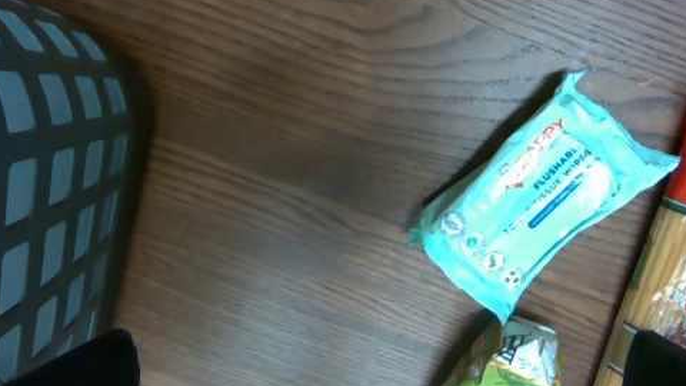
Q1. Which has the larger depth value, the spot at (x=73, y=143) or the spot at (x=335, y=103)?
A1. spot at (x=335, y=103)

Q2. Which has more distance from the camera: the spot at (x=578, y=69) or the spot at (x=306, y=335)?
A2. spot at (x=306, y=335)

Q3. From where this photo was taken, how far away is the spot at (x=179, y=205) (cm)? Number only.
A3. 29.6

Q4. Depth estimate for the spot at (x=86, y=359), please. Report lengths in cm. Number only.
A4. 8.4

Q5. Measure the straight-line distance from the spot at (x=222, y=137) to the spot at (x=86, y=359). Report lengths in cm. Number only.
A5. 20.9

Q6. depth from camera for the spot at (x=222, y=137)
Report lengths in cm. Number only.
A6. 28.2

